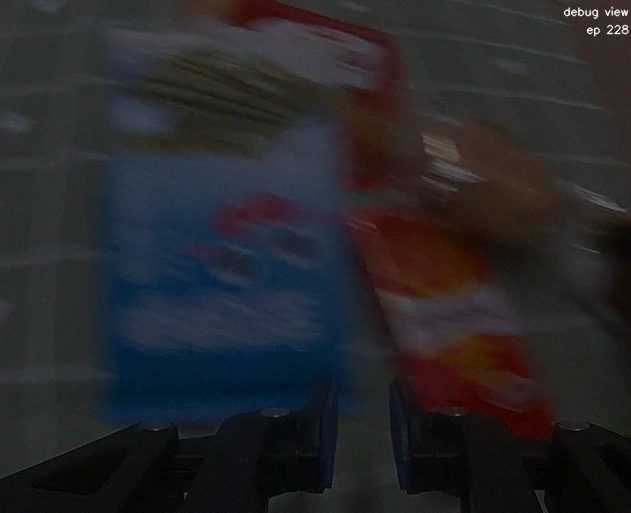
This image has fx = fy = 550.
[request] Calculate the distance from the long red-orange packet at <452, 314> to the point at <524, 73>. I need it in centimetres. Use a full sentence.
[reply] The 3D distance between the long red-orange packet at <452, 314> and the point at <524, 73> comes to 21.3cm.
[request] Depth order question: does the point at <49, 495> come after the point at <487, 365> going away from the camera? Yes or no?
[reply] no
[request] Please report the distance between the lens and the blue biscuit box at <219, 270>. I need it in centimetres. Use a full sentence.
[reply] The distance from the camera to the blue biscuit box at <219, 270> is 18.8cm.
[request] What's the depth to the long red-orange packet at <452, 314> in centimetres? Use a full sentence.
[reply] Seen from the camera, the long red-orange packet at <452, 314> lies at a depth of 21.2cm.
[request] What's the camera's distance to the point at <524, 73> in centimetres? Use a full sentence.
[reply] Seen from the camera, the point at <524, 73> lies at a depth of 33.9cm.
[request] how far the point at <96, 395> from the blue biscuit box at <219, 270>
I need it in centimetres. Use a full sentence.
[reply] The point at <96, 395> and the blue biscuit box at <219, 270> are 6.5cm apart.
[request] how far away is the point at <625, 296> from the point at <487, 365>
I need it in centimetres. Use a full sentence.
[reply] The vector from the point at <487, 365> to the point at <625, 296> has a length of 8.8cm.
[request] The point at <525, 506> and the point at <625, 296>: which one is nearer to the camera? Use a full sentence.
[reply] Of the point at <525, 506> and the point at <625, 296>, the one in front from the camera's view is the point at <525, 506>.
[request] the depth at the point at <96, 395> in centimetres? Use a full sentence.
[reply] The depth at the point at <96, 395> is 18.3cm.
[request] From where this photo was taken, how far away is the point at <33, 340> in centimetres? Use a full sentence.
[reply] From the lens, the point at <33, 340> is about 18.7cm away.
